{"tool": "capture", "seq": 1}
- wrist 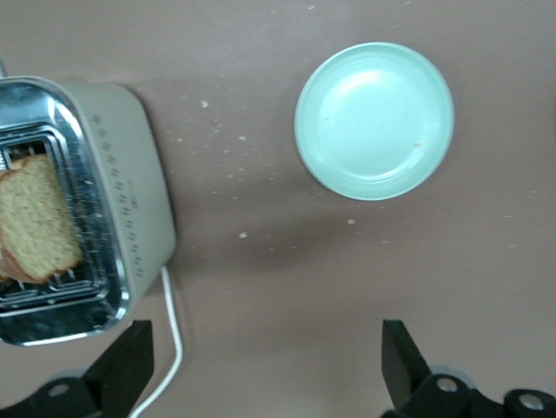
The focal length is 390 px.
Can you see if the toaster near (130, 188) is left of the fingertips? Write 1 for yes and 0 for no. 1
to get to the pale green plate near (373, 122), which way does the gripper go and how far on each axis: 11.5 cm right, 10.9 cm up, 35.7 cm forward.
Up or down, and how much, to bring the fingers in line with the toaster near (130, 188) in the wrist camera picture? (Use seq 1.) 3.4 cm up.
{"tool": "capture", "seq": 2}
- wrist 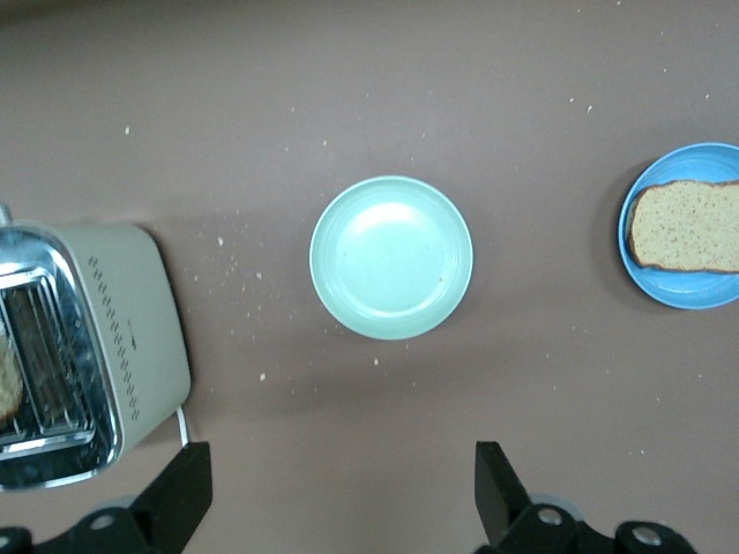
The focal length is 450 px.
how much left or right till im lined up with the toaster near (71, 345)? 26.4 cm left.
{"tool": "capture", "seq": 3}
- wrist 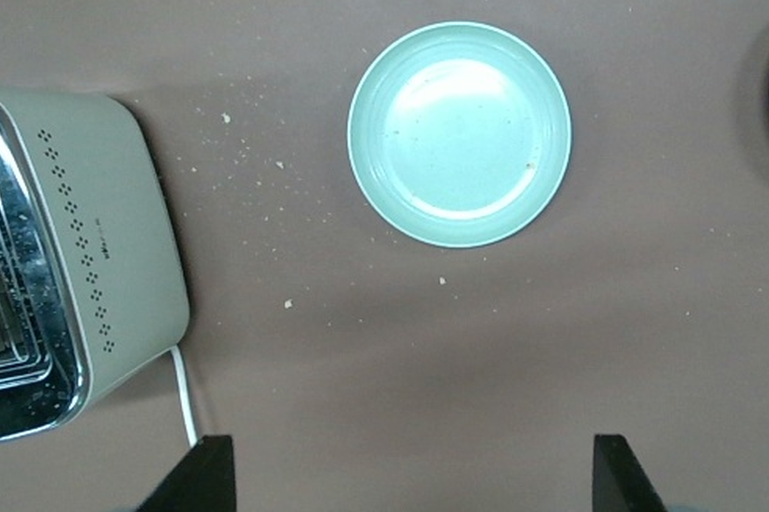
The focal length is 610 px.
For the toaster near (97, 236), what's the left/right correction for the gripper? 25.6 cm left.
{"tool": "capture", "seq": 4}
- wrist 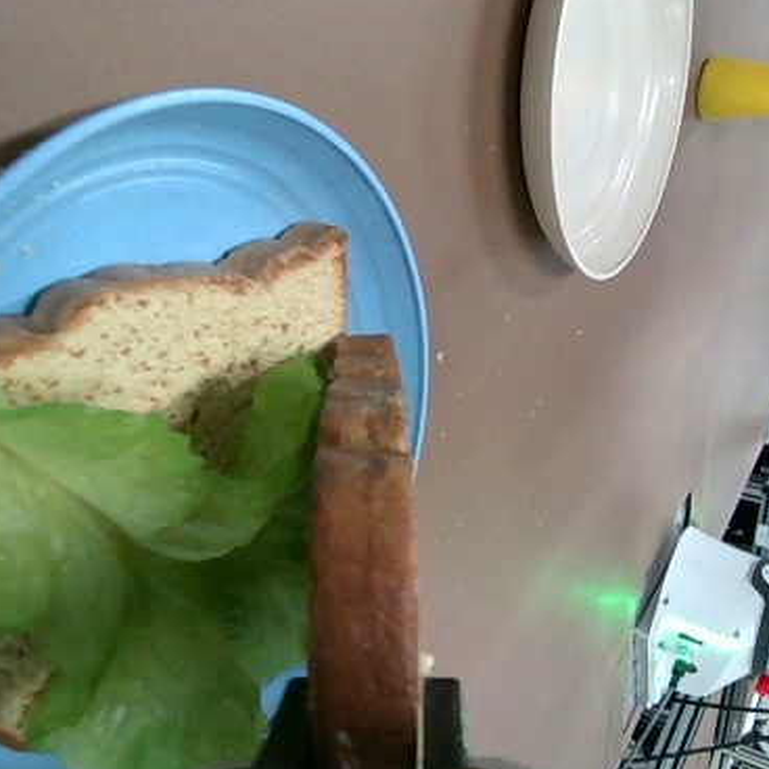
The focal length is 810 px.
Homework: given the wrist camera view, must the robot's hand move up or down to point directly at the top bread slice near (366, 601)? Up.
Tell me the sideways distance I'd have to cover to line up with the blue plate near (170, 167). 5.8 cm left.
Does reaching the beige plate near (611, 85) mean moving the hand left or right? Right.
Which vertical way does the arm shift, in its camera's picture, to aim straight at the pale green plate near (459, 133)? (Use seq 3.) Up.
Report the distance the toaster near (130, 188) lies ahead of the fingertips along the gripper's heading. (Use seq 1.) Roughly 24.1 cm.
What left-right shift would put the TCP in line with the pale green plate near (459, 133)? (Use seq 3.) 1.4 cm right.
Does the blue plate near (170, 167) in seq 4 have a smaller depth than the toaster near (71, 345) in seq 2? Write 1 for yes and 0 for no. 1
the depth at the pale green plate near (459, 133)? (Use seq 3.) Roughly 55.4 cm.
